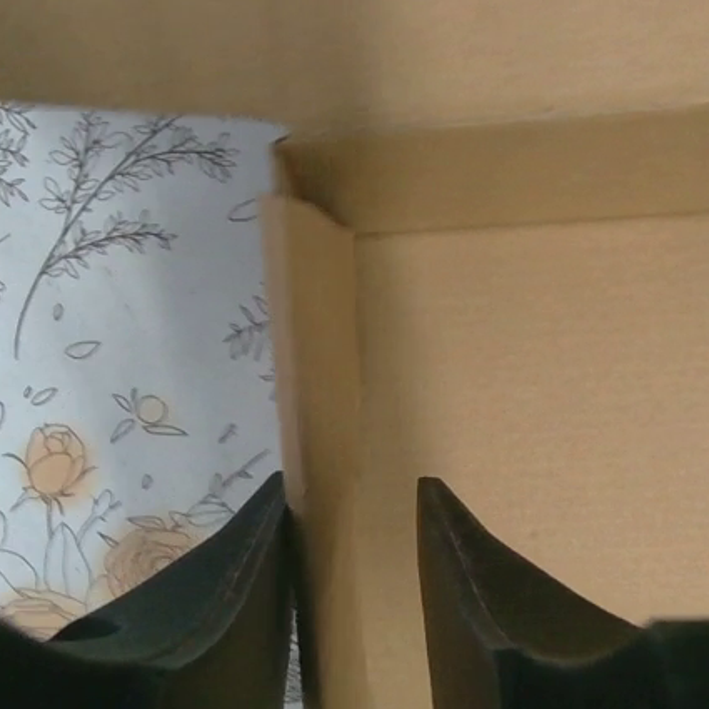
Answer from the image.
the paper box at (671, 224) distance from fingertips: 0.099 m
